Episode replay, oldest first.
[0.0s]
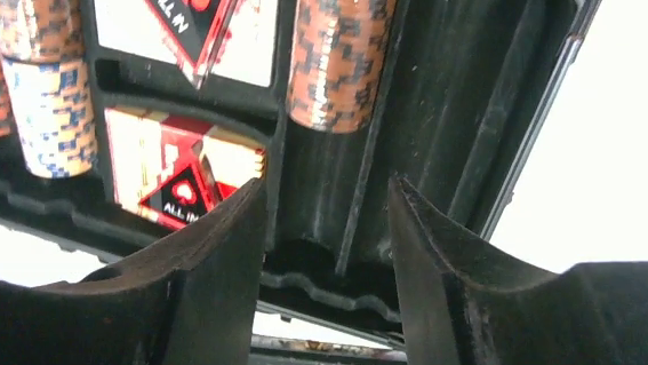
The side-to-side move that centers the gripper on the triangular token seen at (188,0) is 6.2 cm left.
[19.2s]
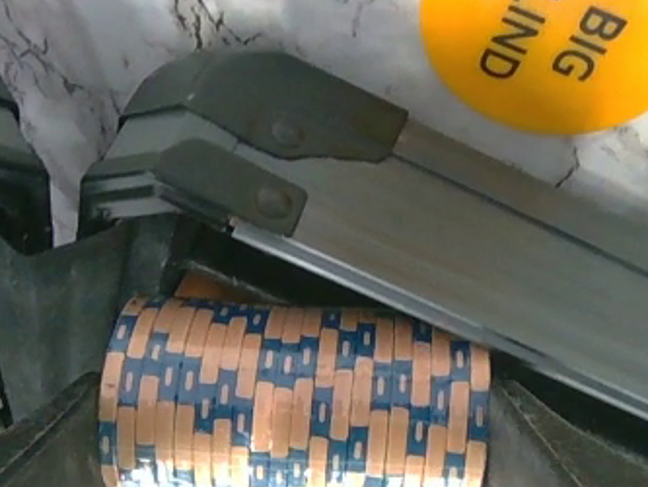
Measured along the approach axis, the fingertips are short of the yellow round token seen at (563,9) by 4.0 cm.
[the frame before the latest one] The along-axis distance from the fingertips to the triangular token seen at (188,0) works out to 8.5 cm.
